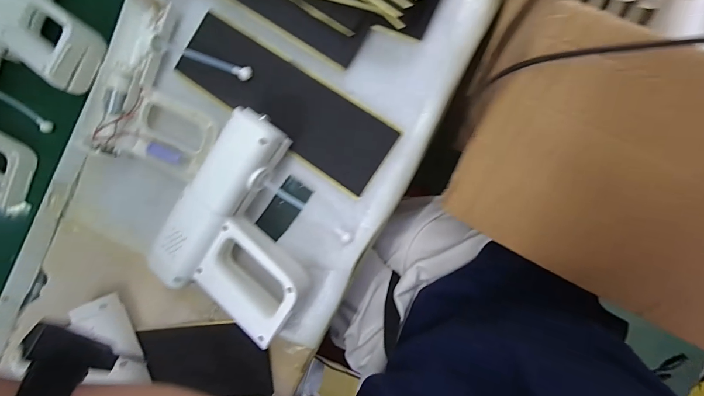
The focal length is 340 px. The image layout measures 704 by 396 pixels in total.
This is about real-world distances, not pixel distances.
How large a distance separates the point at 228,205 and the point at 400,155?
0.672 feet

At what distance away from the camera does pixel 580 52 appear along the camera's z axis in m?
0.25

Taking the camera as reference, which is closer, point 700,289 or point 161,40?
point 700,289

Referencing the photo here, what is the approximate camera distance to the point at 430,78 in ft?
1.29

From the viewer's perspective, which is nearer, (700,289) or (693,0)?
(700,289)

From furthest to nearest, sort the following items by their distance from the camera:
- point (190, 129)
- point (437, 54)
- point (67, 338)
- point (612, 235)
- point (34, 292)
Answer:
1. point (34, 292)
2. point (190, 129)
3. point (437, 54)
4. point (612, 235)
5. point (67, 338)

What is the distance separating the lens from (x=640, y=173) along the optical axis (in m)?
0.28

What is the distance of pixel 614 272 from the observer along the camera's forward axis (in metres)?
0.33

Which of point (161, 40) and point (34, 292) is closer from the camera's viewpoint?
point (161, 40)

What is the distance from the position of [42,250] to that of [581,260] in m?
0.70

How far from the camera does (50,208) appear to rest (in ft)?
1.60

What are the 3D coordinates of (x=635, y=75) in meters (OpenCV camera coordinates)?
(0.201, -0.087, 0.242)

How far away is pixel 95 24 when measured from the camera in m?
0.54

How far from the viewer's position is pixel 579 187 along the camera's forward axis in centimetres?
30.3

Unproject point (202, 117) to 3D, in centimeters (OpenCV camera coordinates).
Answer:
(-19.1, -10.3, 43.6)

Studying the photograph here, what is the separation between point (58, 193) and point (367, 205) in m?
0.46

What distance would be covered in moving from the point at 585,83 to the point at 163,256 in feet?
1.44

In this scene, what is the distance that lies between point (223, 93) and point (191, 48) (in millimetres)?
68

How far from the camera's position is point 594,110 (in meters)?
0.26

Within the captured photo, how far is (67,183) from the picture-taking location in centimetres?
50.8

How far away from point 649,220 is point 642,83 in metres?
0.12

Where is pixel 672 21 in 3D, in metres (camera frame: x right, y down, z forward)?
(0.395, -0.217, 0.421)

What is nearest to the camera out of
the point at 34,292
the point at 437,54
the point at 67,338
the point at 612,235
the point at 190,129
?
the point at 67,338
